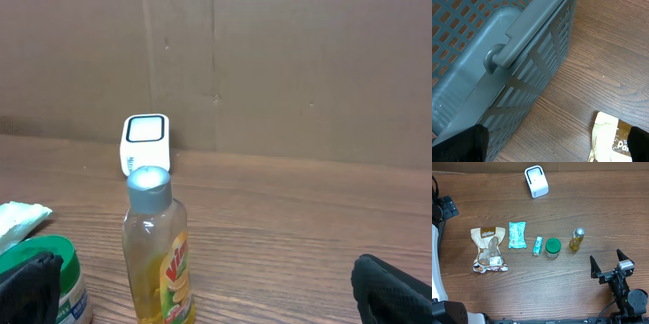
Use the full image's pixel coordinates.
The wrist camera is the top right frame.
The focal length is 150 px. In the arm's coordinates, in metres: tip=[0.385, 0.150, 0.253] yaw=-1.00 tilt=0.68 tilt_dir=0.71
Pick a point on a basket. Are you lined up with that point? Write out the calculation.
Basket: pixel (465, 58)
Spot straight below the gripper: (567, 119)
Gap right in the image ≈ -0.264 m
Gap up in the image ≈ 0.151 m
Image right, in the arm's axes = (cos(yaw), sin(yaw)) = (cos(-1.00), sin(-1.00)) = (0.540, -0.841)
Image up, in the arm's axes = (-sin(yaw), cos(yaw)) = (0.841, 0.540)
Move = gap right × image right + gap up × image up = -0.264 × (0.540, -0.841) + 0.151 × (0.841, 0.540) = (-0.016, 0.304) m
New position = tip + move = (0.385, 0.150) + (-0.016, 0.304) = (0.369, 0.454) m
Distance to move = √((-0.016)² + 0.304²) = 0.304 m
Lined up (within 0.02 m)? 0.304 ≥ 0.02, so no
